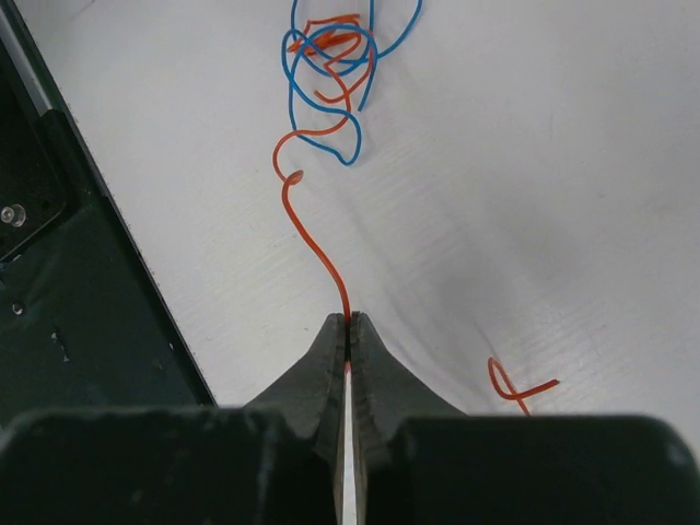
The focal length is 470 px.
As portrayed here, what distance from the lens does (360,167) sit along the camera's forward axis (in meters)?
0.231

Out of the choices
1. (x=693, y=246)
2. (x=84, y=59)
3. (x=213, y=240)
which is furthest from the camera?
(x=84, y=59)

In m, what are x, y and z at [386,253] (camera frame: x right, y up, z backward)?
(0.018, 0.004, -0.226)

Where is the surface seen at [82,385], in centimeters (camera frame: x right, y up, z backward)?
(-15.4, -7.1, -27.0)

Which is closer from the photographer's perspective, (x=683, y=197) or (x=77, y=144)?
(x=683, y=197)

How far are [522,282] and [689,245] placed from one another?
0.068m

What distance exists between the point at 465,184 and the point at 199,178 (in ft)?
0.460

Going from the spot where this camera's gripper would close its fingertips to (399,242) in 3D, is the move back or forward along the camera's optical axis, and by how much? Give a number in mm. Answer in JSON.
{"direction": "forward", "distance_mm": 76}

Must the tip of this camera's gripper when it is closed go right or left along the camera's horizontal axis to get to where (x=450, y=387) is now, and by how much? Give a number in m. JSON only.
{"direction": "right", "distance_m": 0.046}

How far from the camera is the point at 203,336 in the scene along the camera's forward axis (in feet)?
0.823

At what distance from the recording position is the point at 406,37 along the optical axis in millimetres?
228

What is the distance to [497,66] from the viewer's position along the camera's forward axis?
0.709 ft

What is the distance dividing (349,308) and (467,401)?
69 mm

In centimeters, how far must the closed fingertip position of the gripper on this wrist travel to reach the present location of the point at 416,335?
8.0

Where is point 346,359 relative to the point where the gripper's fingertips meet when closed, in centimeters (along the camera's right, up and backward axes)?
(-0.1, -0.3, 4.4)

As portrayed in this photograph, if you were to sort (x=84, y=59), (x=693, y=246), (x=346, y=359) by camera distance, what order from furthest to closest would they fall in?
(x=84, y=59) → (x=693, y=246) → (x=346, y=359)

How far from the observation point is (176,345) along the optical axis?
0.842ft

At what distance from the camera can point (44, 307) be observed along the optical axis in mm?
279

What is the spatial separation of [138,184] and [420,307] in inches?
6.75

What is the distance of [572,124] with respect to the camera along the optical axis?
8.13 inches

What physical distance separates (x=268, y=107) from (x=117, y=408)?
0.608 feet

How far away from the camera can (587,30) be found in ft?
0.678

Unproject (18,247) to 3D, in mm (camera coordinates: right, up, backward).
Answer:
(-197, 9, -279)

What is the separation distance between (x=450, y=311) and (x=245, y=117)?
14.5cm

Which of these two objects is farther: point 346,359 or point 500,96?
point 500,96

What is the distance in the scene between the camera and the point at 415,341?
8.70 inches
